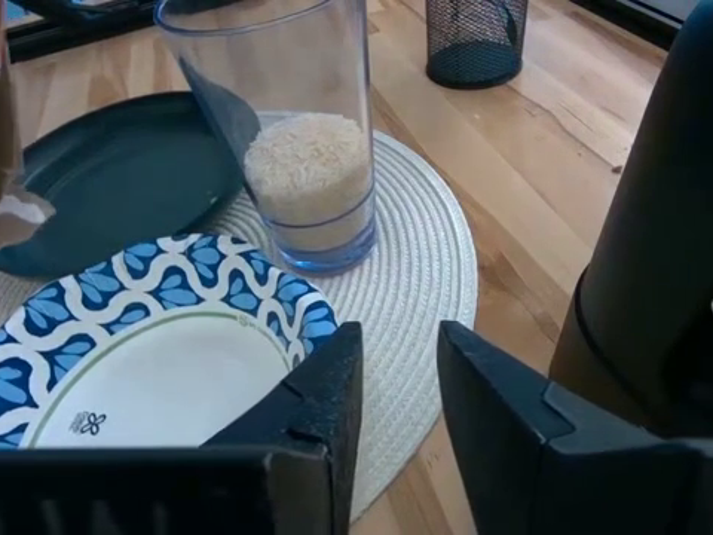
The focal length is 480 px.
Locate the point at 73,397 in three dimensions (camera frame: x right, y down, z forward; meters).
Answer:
(-0.142, 0.065, 0.246)

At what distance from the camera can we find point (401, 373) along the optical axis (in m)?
0.232

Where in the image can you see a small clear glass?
(281, 127)

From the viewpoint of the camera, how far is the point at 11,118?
6.36 inches

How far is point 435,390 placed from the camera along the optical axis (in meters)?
0.224

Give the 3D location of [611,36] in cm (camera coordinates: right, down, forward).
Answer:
(22.6, -20.5, 42.1)

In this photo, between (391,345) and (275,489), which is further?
(391,345)

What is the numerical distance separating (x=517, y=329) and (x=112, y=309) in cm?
21.0

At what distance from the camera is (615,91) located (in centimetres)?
36.3

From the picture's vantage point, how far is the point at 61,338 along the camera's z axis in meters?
0.249

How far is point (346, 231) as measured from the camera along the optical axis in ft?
0.849

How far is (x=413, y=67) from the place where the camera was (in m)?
0.438

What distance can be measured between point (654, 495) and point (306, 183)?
20.1 centimetres

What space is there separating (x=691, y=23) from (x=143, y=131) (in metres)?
0.385

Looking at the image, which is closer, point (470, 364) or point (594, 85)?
point (470, 364)

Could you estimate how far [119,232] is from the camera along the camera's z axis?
0.329 m

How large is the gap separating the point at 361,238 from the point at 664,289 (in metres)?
0.169

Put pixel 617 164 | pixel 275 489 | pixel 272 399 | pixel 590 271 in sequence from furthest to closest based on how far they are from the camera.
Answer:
pixel 617 164
pixel 590 271
pixel 272 399
pixel 275 489
